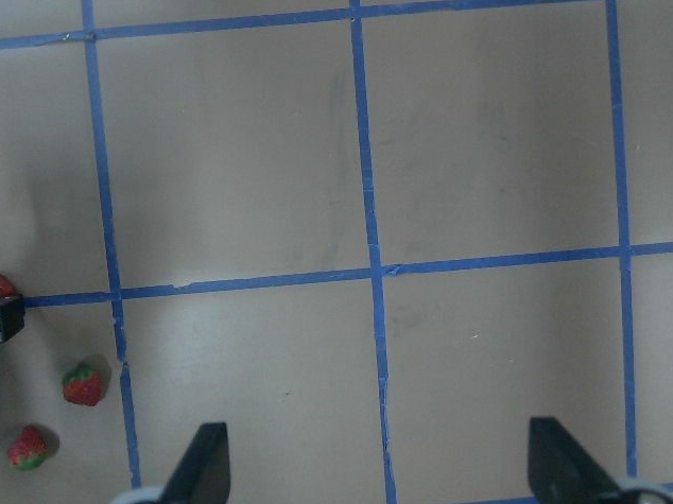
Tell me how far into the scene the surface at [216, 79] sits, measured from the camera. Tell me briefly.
It's 45.0 cm away.
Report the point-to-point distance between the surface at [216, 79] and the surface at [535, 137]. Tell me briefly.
29.9 cm or so.
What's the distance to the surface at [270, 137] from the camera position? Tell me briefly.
Its depth is about 45.3 cm.
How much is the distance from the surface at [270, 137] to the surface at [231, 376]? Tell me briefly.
~22.5 cm
